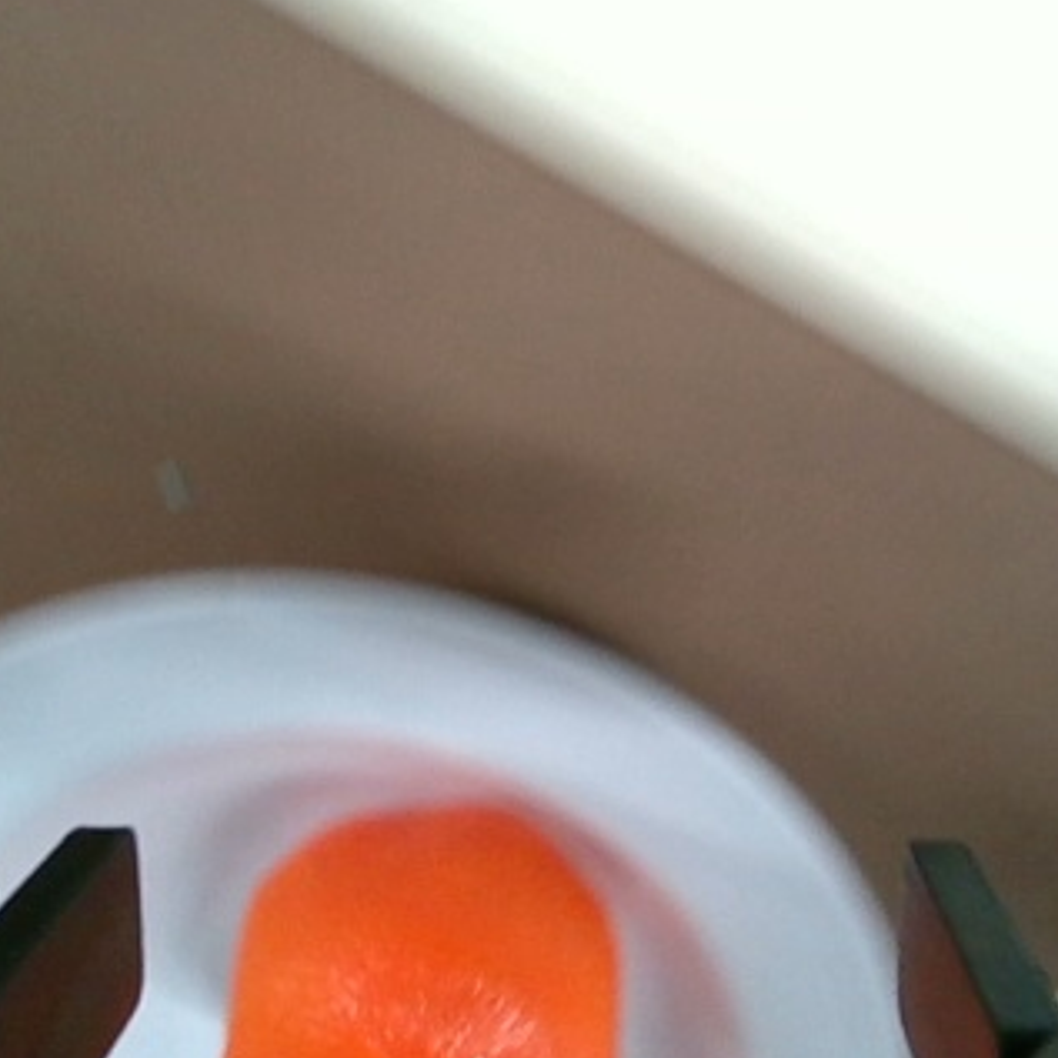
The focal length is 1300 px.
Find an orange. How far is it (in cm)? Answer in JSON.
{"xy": [418, 1056], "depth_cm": 19.6}
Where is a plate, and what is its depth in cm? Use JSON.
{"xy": [218, 715], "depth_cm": 23.7}
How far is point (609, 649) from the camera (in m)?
0.25
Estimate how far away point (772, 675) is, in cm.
25.0
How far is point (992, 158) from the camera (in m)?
0.22
